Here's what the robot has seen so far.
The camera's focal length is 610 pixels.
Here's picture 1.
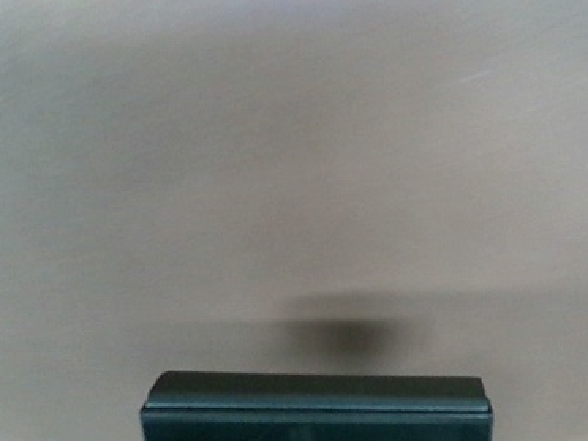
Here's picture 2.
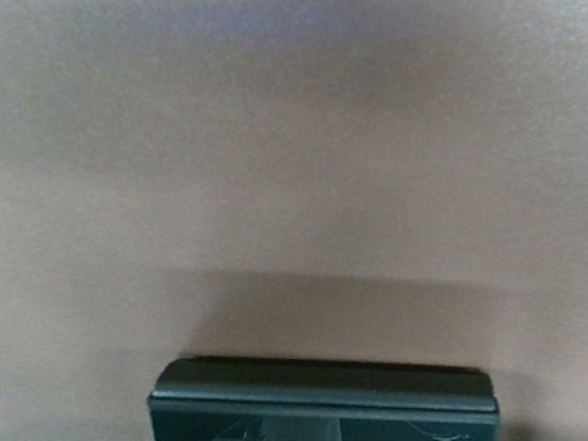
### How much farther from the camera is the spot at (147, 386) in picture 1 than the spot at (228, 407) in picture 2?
0.064 m.

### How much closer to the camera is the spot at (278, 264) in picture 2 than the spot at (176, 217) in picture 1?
0.038 m.

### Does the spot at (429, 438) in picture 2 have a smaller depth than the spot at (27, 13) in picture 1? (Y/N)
Y.

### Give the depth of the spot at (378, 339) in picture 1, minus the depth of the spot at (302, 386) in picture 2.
0.049 m.

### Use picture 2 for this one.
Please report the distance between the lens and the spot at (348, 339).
0.133 m.

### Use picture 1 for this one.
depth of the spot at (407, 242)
0.164 m.

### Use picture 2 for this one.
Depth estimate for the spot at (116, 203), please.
0.133 m.

